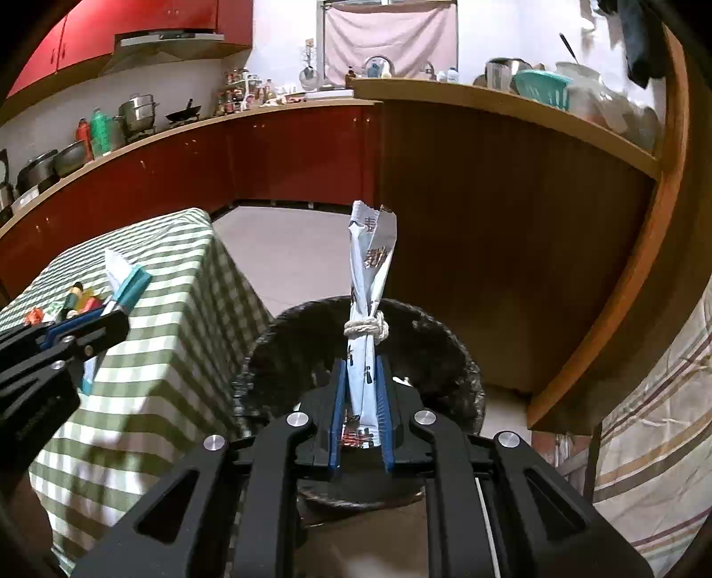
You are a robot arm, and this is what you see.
* **est. distance the point at (x=217, y=401) to the point at (x=159, y=186) (centimetres):** 161.2
* **the point at (x=245, y=348) camera depth (centimetres):** 42.0
* **farthest of the point at (x=217, y=401) and the point at (x=311, y=176):** point at (x=311, y=176)
